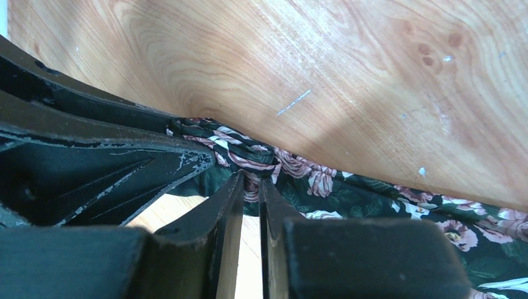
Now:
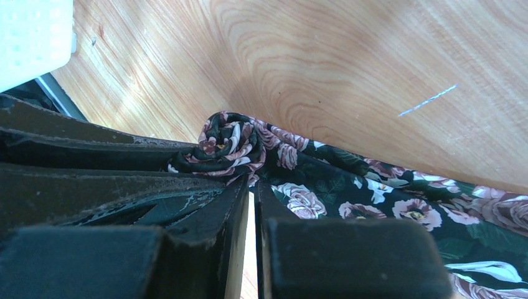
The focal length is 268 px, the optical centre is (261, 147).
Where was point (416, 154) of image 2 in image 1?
[293, 145]
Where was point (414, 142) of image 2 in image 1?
[290, 135]
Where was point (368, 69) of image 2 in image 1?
[251, 78]
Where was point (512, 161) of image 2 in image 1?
[354, 145]
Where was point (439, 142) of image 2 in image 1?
[307, 134]
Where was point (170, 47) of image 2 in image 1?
[99, 62]
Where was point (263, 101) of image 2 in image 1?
[178, 107]
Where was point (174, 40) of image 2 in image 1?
[102, 56]
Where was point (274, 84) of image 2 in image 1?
[185, 92]
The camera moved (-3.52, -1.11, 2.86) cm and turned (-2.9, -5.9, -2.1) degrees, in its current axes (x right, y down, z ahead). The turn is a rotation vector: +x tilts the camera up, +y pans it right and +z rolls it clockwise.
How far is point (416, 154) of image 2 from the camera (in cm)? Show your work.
Same point in image 1: (293, 145)
Lens distortion: small
Corrected for the turn = (293, 145) rotated by (2.9, 5.9, 2.1) degrees = (322, 133)
Shift in x = 322 - 416 = -94 px
Pixels from centre = 322 - 261 = 61 px
Depth = (focal length * move right - pixels from centre * move ahead) / shift = (268 * (-3.52) - 61 * 2.86) / (-94) = (-943.36 - 174.46) / (-94) = -1117.82 / (-94) = 11.9 cm
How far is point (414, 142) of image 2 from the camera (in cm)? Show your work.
Same point in image 1: (290, 135)
Lens distortion: small
Corrected for the turn = (290, 135) rotated by (2.9, 5.9, 2.1) degrees = (319, 123)
Shift in x = 319 - 414 = -95 px
Pixels from centre = 319 - 261 = 58 px
Depth = (focal length * move right - pixels from centre * move ahead) / shift = (268 * (-3.52) - 58 * 2.86) / (-95) = (-943.36 - 165.88) / (-95) = -1109.24 / (-95) = 11.7 cm
